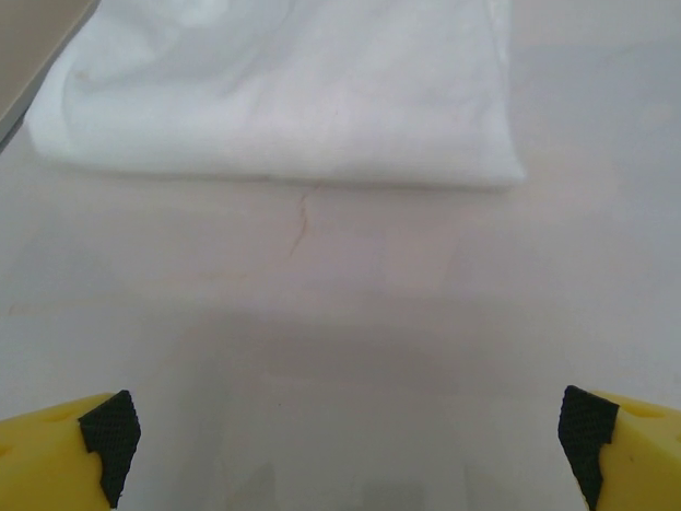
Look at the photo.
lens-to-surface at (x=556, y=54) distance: 24.4 centimeters.
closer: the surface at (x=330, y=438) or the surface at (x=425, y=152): The surface at (x=330, y=438).
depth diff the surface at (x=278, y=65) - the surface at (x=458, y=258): 2.9 centimeters.
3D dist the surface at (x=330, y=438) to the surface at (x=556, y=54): 24.0 centimeters.
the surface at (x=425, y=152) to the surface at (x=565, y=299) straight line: 8.1 centimeters.
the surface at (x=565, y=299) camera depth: 16.6 centimeters.
